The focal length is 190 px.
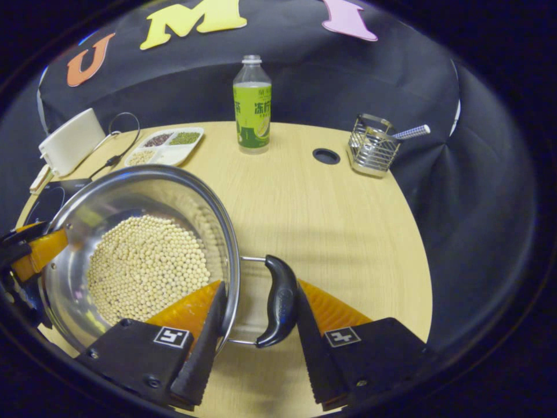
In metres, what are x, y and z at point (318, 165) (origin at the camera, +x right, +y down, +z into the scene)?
(0.076, -0.092, 0.338)

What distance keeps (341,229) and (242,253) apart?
0.451 feet

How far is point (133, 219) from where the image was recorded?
19.5cm

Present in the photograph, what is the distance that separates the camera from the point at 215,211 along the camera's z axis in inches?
5.52

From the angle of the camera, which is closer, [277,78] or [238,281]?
[238,281]

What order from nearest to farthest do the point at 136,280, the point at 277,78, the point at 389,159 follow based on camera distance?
the point at 136,280
the point at 389,159
the point at 277,78

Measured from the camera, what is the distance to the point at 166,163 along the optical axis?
0.296 meters

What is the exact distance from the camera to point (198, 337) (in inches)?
2.38

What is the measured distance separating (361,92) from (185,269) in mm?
655

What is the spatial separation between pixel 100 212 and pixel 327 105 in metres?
0.628

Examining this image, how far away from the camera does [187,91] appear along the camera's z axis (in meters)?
0.412

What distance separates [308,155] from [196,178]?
0.850 ft

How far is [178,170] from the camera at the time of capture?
0.544ft

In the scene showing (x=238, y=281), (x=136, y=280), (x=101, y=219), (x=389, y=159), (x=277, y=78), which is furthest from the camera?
(x=277, y=78)

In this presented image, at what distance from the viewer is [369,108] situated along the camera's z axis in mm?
470

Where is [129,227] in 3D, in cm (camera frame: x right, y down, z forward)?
(-19.8, 2.7, 18.9)

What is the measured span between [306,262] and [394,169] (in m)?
0.691

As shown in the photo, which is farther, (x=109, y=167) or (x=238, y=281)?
(x=109, y=167)

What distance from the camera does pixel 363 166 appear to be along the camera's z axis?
315mm

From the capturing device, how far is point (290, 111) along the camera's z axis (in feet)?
1.660

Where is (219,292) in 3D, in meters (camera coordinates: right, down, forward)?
(-0.039, 0.065, 0.112)

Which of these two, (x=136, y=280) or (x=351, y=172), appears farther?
(x=351, y=172)

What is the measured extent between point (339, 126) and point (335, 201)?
1.354ft
